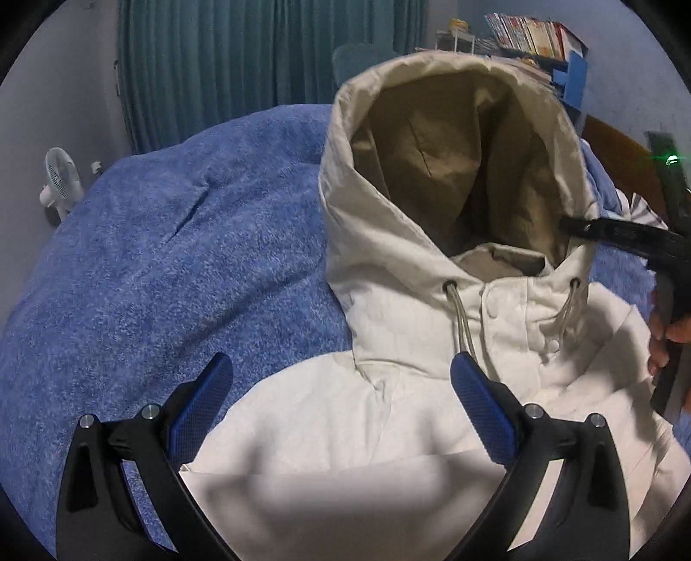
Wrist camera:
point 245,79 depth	131.3 cm
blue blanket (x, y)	172,258
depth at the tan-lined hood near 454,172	20.3 cm
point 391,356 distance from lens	18.8 cm
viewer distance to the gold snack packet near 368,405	not in the image
